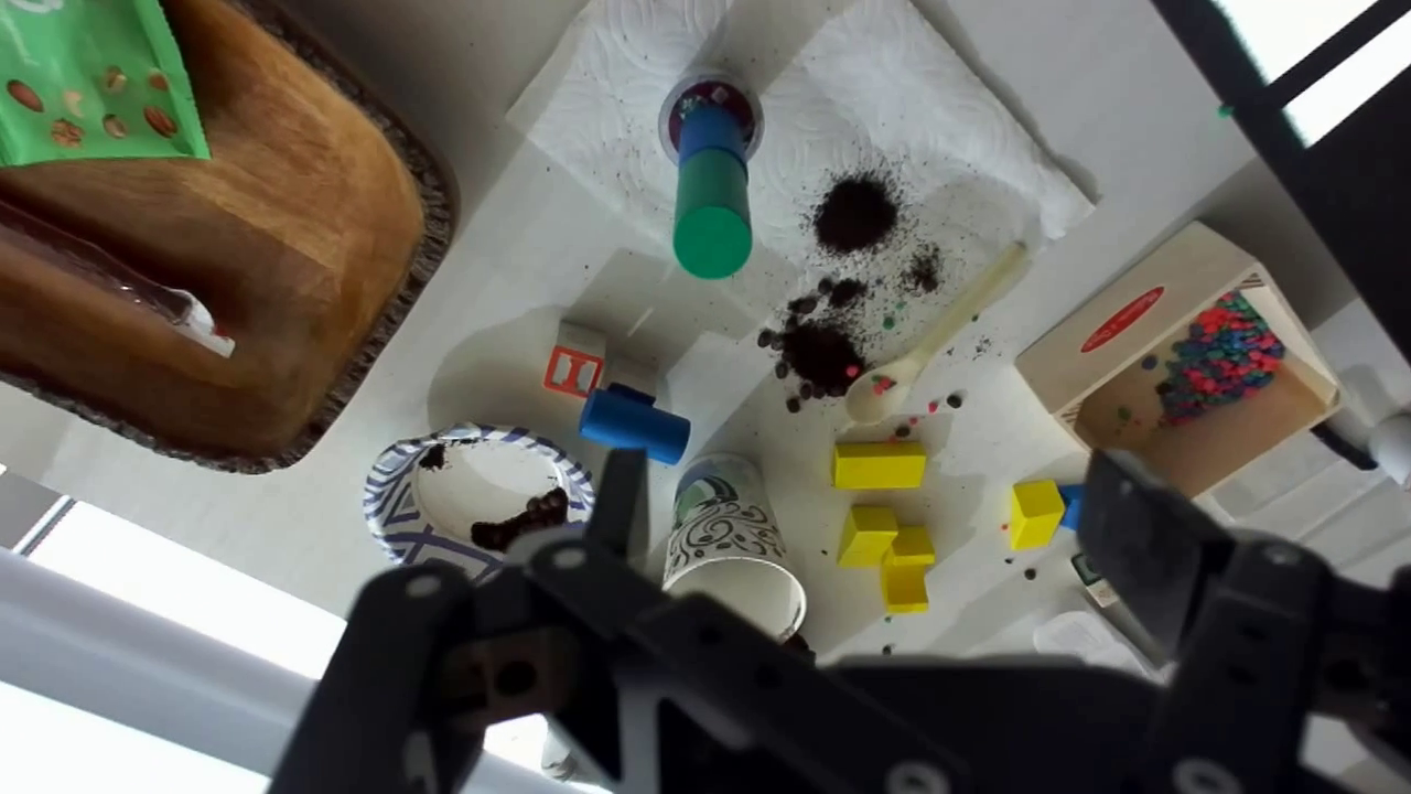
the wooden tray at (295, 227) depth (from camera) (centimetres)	42.7
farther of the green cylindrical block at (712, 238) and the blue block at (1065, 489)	blue block
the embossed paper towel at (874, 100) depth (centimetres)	42.1
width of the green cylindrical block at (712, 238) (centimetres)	2.6
